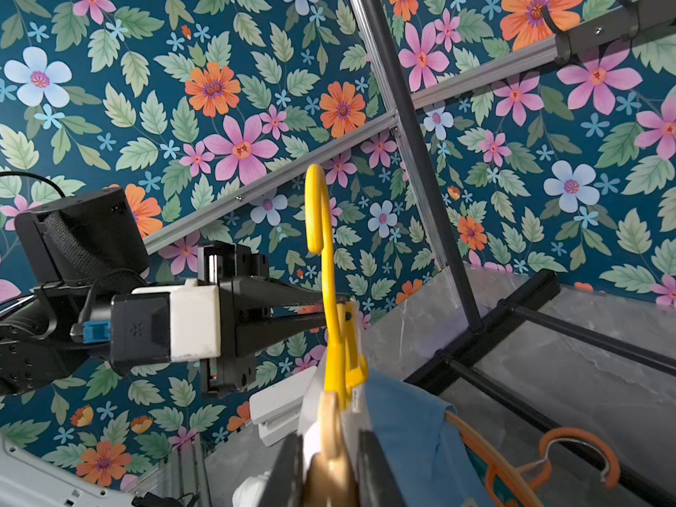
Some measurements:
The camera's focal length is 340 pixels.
**Question:** Please estimate how far pixel (25,75) lies from pixel (136,379). Measure in cm.
**Answer:** 53.2

**Question:** How far does the camera sit from pixel (25,75) (cm)?
**Answer:** 52.8

**Question:** Guess how far pixel (415,302) is from the lens. Measure in cm.
**Answer:** 82.5

**Question:** How much more distant than pixel (562,478) is pixel (335,259) (cm)?
**Answer:** 43.1

**Question:** How far away does pixel (556,351) sit from the point where this was shot (cm)?
**Answer:** 55.2

**Question:** How far away from the viewer does pixel (368,161) sit (cm)?
**Answer:** 83.3

**Question:** How far away does pixel (136,379) sit from the point where this was shot (cm)?
**Answer:** 66.9

